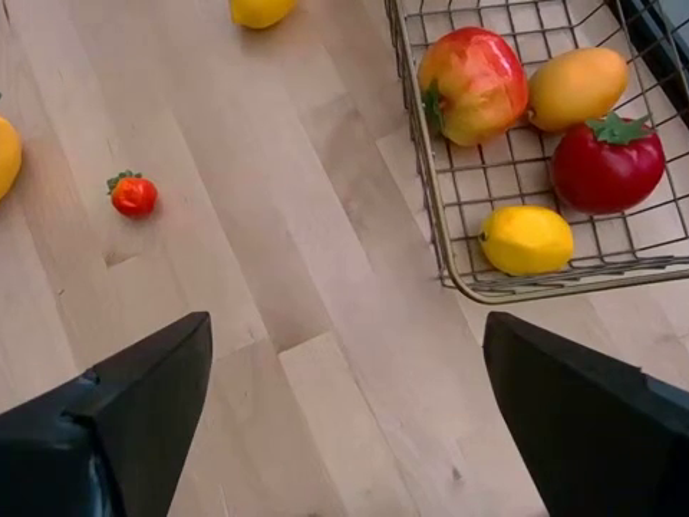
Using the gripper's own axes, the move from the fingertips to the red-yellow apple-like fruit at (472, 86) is 0.101m to the right, 0.053m up and 0.242m forward.
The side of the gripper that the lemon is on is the right.
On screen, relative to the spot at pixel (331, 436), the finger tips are higher.
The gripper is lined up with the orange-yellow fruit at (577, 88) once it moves 0.185m to the right and 0.052m up.
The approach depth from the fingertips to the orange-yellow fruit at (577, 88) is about 0.264m.
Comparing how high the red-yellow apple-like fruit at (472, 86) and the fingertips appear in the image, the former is higher.
